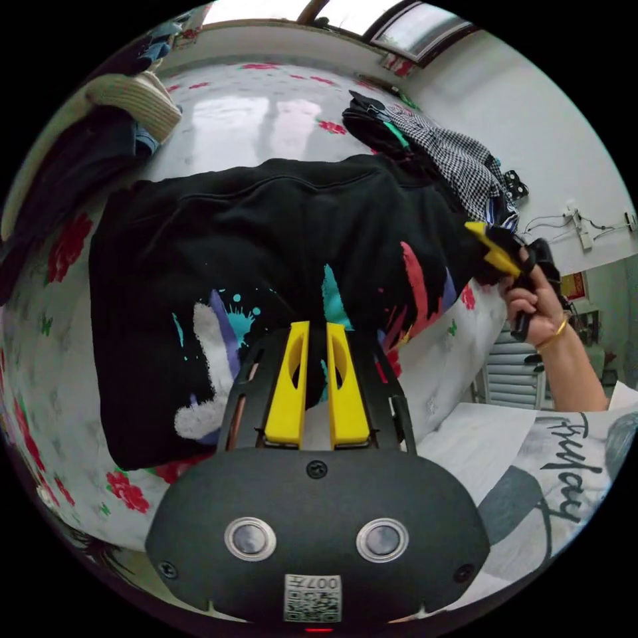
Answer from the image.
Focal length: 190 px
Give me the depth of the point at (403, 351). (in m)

0.293 m

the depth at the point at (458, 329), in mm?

366 mm

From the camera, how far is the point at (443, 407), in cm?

31.5 cm

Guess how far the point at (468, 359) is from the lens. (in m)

0.367 m

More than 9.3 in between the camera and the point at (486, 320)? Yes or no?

yes

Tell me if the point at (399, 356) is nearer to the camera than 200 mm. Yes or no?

no

